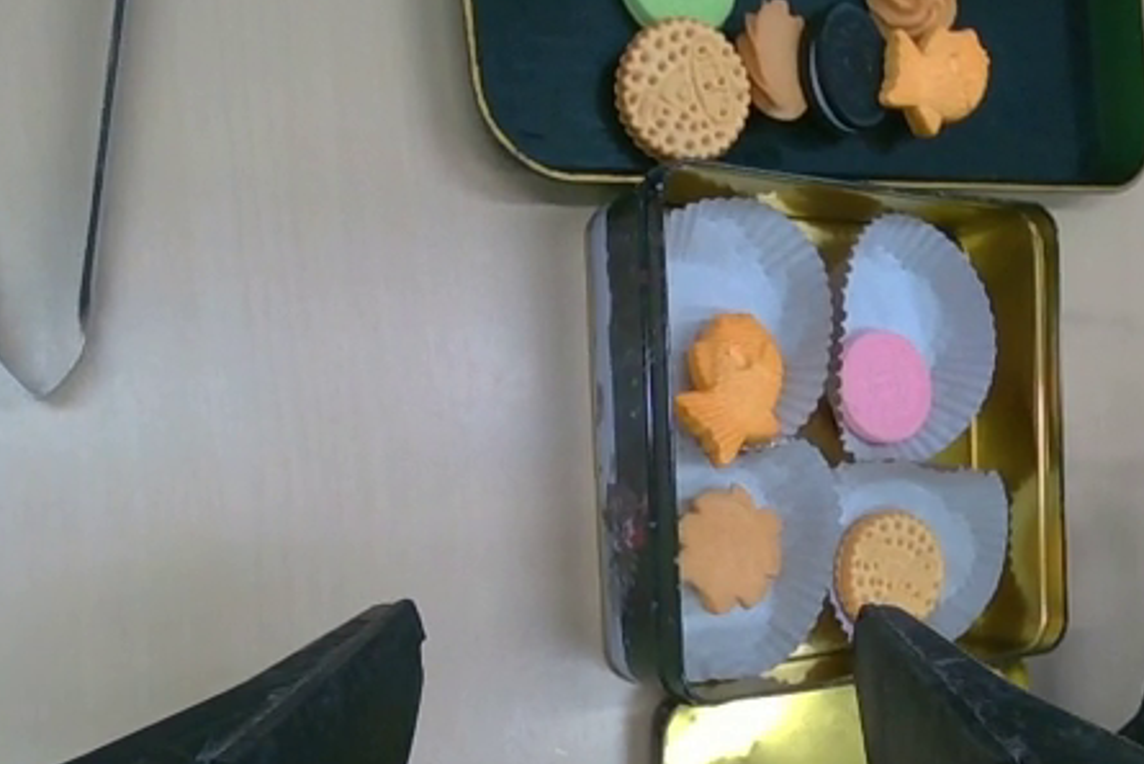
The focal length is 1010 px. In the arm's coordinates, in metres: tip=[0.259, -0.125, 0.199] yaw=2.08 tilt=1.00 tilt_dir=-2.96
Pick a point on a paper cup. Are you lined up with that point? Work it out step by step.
Paper cup: pixel (911, 281)
Spot straight below the gripper: (384, 584)
Error right in the picture ≈ 0.200 m
Error up in the picture ≈ 0.116 m
Picture right, in the arm's axes = (cos(yaw), sin(yaw)) = (cos(2.08), sin(2.08)) = (-0.487, 0.873)
Picture up, in the arm's axes = (-sin(yaw), cos(yaw)) = (-0.873, -0.487)
Move = error right · picture right + error up · picture up = 0.200 · (-0.487, 0.873) + 0.116 · (-0.873, -0.487) = (-0.199, 0.118) m
New position = tip + move = (0.259, -0.125) + (-0.199, 0.118) = (0.060, -0.007) m
Distance to move = √((-0.199)² + 0.118²) = 0.231 m
Lined up (within 0.02 m)? 0.231 ≥ 0.02, so no
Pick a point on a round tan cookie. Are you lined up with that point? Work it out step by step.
Round tan cookie: pixel (888, 562)
Spot straight below the gripper: (384, 584)
Error right in the picture ≈ 0.187 m
Error up in the picture ≈ 0.005 m
Picture right, in the arm's axes = (cos(yaw), sin(yaw)) = (cos(2.08), sin(2.08)) = (-0.487, 0.873)
Picture up, in the arm's axes = (-sin(yaw), cos(yaw)) = (-0.873, -0.487)
Move = error right · picture right + error up · picture up = 0.187 · (-0.487, 0.873) + 0.005 · (-0.873, -0.487) = (-0.095, 0.161) m
New position = tip + move = (0.259, -0.125) + (-0.095, 0.161) = (0.164, 0.036) m
Distance to move = √((-0.095)² + 0.161²) = 0.187 m
Lined up (within 0.02 m)? 0.187 ≥ 0.02, so no
